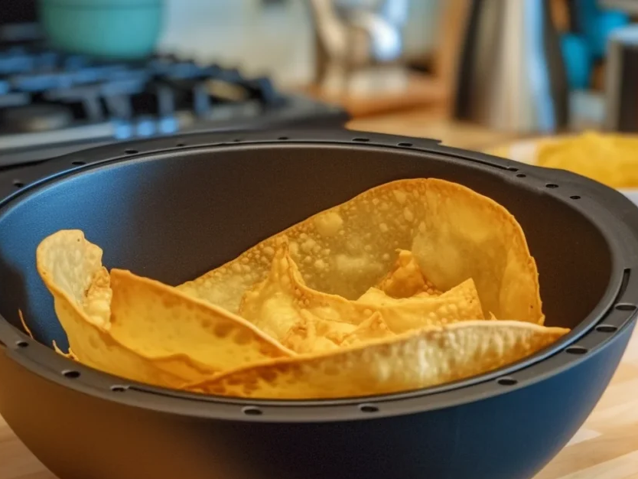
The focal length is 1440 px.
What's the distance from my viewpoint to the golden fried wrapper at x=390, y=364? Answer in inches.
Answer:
18 in.
